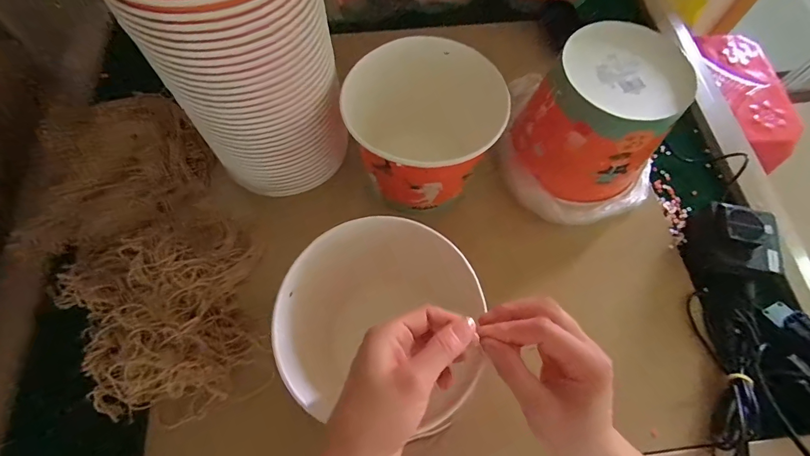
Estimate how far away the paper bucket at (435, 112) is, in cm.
44.9
